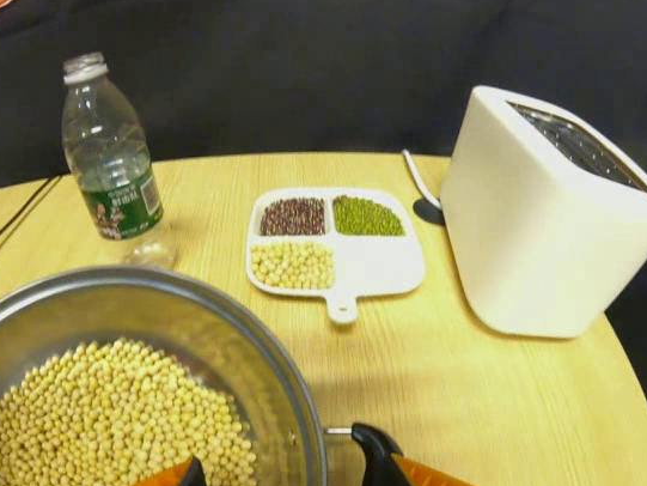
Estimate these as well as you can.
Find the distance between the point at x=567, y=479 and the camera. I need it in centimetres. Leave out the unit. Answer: 17.3
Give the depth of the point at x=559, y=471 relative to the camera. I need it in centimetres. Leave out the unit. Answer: 17.9
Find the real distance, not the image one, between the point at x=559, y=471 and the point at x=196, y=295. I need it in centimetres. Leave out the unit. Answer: 27.7
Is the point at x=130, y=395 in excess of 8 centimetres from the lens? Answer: yes
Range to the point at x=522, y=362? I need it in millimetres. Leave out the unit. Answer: 255
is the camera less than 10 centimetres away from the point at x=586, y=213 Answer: no
